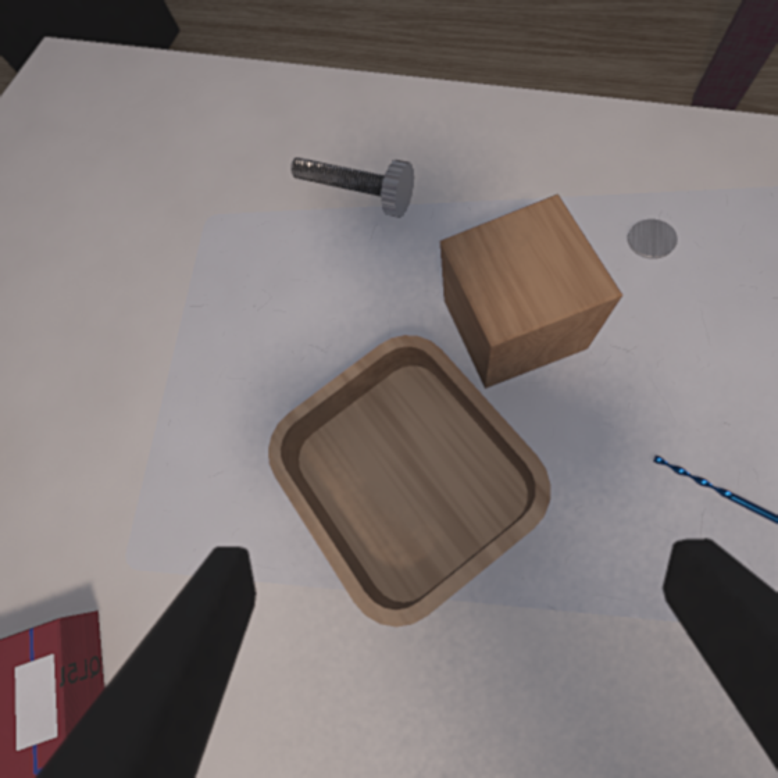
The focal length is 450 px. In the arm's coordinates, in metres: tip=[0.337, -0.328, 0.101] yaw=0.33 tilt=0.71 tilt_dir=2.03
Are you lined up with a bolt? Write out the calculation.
Bolt: at (386, 186)
Where the gripper would land if lowered vertically: (459, 554)
Error right in the picture ~ -0.025 m
Error up in the picture ~ 0.183 m
Picture right, in the arm's axes = (cos(yaw), sin(yaw)) = (cos(0.33), sin(0.33)) = (0.946, 0.324)
Picture up, in the arm's axes = (-sin(yaw), cos(yaw)) = (-0.324, 0.946)
Move = error right * picture right + error up * picture up = -0.025 * (0.946, 0.324) + 0.183 * (-0.324, 0.946) = (-0.083, 0.165) m
Target = tip + move = (0.337, -0.328) + (-0.083, 0.165) = (0.254, -0.163) m
Distance to move = sqrt((-0.083)**2 + 0.165**2) = 0.185 m
Lined up (within 0.02 m)? 0.185 >= 0.02, so no
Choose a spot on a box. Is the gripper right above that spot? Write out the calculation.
Box: at (46, 688)
Where the gripper would land if lowered vertically: (459, 554)
Error right in the picture ~ -0.170 m
Error up in the picture ~ -0.049 m
Picture right, in the arm's axes = (cos(yaw), sin(yaw)) = (cos(0.33), sin(0.33)) = (0.946, 0.324)
Picture up, in the arm's axes = (-sin(yaw), cos(yaw)) = (-0.324, 0.946)
Move = error right * picture right + error up * picture up = -0.170 * (0.946, 0.324) + (-0.049) * (-0.324, 0.946) = (-0.145, -0.101) m
Target = tip + move = (0.337, -0.328) + (-0.145, -0.101) = (0.192, -0.429) m
Distance to move = sqrt((-0.145)**2 + (-0.101)**2) = 0.177 m
Lined up (within 0.02 m)? 0.177 >= 0.02, so no
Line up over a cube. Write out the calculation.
Cube: at (525, 289)
Where the gripper would land if lowered vertically: (459, 554)
Error right in the picture ~ 0.032 m
Error up in the picture ~ 0.098 m
Picture right, in the arm's axes = (cos(yaw), sin(yaw)) = (cos(0.33), sin(0.33)) = (0.946, 0.324)
Picture up, in the arm's axes = (-sin(yaw), cos(yaw)) = (-0.324, 0.946)
Move = error right * picture right + error up * picture up = 0.032 * (0.946, 0.324) + 0.098 * (-0.324, 0.946) = (-0.001, 0.103) m
Target = tip + move = (0.337, -0.328) + (-0.001, 0.103) = (0.336, -0.225) m
Distance to move = sqrt((-0.001)**2 + 0.103**2) = 0.103 m
Lined up before moving (within 0.02 m)? 0.103 >= 0.02, so no
